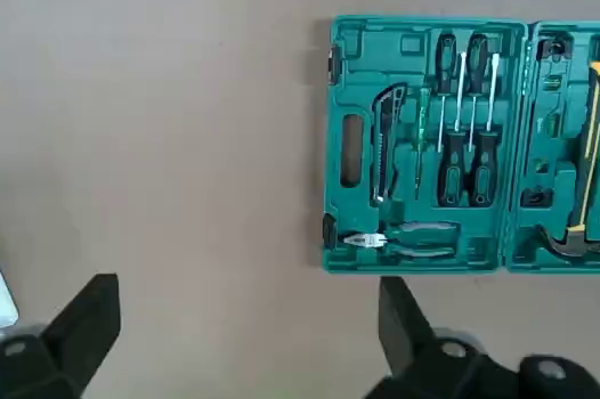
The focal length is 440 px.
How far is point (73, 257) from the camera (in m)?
0.648
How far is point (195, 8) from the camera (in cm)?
58.8
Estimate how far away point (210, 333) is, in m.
0.674
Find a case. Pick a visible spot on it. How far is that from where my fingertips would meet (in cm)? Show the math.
Where the fingertips would meet: at (252, 283), depth ≈ 15.6 cm
Case: at (383, 227), depth ≈ 62.8 cm
Forward = object depth − fingertip depth = 62.8 − 15.6 = 47.2 cm
Right of the fingertips ≈ 16.2 cm
Down from the fingertips ≈ 7.4 cm
Straight-line distance = √(forward² + right² + down²) = √(47.2² + 16.2² + 7.4²) = 50.4 cm
